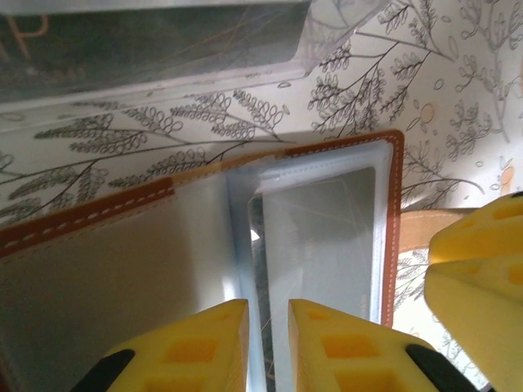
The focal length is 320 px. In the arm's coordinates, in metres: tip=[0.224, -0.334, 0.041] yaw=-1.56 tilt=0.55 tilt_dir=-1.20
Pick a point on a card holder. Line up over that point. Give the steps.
Card holder: pixel (264, 228)
Spot straight below the gripper: (252, 294)
Gap right in the image ≈ 0.005 m
Gap up in the image ≈ 0.022 m
Image right, in the arm's axes = (cos(yaw), sin(yaw)) = (cos(-1.56), sin(-1.56)) = (0.011, -1.000)
Image up, in the arm's axes = (-sin(yaw), cos(yaw)) = (1.000, 0.011)
Move = gap right × image right + gap up × image up = 0.005 × (0.011, -1.000) + 0.022 × (1.000, 0.011) = (0.022, -0.005) m
Goal = tip + move = (0.224, -0.334) + (0.022, -0.005) = (0.246, -0.339) m
Length of the move = √(0.022² + (-0.005)²) = 0.023 m
Lined up to begin with (within 0.02 m)? 0.023 ≥ 0.02, so no
